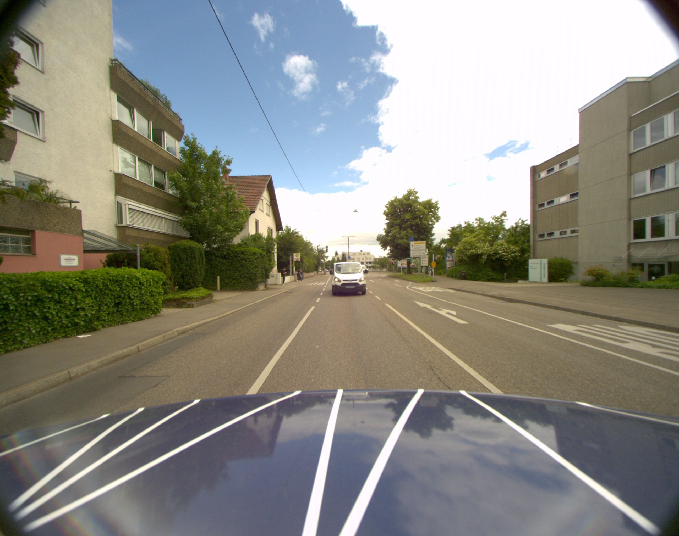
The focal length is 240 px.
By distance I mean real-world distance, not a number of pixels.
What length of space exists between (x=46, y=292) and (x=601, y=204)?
31224mm

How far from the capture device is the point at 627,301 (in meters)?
10.6

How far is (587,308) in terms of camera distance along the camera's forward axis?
9.27 meters

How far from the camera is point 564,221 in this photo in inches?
893

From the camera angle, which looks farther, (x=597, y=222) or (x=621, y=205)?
(x=597, y=222)

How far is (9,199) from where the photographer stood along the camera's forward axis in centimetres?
318

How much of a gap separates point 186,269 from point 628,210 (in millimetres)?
29058

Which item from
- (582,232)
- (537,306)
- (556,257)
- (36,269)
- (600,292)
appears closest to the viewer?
(36,269)

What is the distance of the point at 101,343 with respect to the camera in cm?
546

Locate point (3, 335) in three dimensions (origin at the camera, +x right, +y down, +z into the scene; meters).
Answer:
(-6.18, 1.19, 4.37)

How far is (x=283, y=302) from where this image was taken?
12.6m

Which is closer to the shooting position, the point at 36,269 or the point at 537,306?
the point at 36,269

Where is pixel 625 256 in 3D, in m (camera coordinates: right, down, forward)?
(21.03, -1.06, 17.63)

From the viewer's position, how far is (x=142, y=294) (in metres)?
7.33

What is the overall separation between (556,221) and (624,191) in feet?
19.6

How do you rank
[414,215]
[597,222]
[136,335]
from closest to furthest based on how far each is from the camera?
1. [136,335]
2. [597,222]
3. [414,215]

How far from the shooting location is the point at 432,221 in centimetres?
3824

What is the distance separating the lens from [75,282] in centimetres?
570

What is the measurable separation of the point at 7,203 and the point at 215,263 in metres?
14.8

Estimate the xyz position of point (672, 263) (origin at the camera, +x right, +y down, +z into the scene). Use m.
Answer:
(21.20, -0.45, 15.25)

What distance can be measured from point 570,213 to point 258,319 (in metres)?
28.6

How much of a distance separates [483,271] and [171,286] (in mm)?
28559

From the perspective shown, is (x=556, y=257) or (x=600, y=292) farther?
(x=556, y=257)
